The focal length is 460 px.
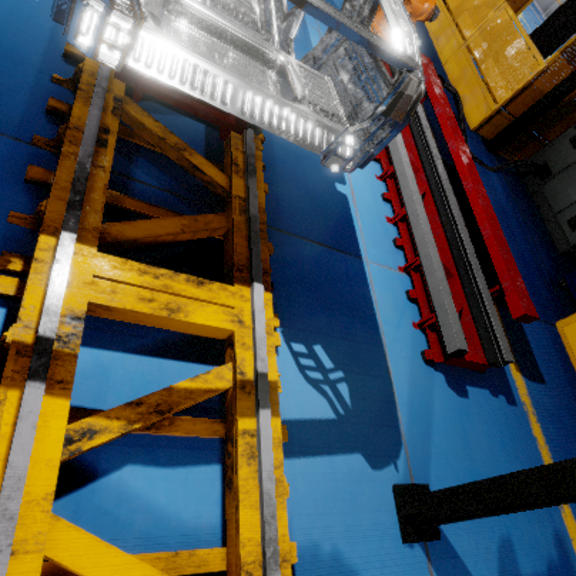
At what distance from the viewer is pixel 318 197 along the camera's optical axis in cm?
447

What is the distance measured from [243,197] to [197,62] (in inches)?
47.2

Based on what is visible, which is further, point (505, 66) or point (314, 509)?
point (505, 66)

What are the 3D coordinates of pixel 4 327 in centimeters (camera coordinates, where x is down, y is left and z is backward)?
(20, 143, -237)

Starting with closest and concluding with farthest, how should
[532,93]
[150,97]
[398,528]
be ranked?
[398,528], [150,97], [532,93]

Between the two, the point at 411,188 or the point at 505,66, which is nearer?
the point at 411,188

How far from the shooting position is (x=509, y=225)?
22.9ft

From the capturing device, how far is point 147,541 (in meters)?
2.26

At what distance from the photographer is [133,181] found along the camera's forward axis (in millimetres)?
3282

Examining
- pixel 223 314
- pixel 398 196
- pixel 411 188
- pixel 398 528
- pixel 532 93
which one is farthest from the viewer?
pixel 532 93

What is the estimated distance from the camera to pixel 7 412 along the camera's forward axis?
6.59ft

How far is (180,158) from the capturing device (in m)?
3.48

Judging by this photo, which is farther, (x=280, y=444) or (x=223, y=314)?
(x=223, y=314)

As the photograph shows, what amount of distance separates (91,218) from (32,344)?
33.0 inches

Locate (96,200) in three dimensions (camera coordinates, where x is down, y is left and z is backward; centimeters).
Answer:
(-53, 114, -277)

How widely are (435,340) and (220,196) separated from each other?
2.36 m

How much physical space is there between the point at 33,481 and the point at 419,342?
3.26 m

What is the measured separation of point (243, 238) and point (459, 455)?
2.54 m

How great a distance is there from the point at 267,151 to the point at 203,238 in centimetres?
142

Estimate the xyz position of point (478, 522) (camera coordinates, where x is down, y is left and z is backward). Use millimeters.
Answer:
(1830, -1494, -3537)

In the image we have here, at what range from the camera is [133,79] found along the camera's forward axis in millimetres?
3369

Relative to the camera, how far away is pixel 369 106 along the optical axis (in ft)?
9.59

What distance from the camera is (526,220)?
7.55 metres
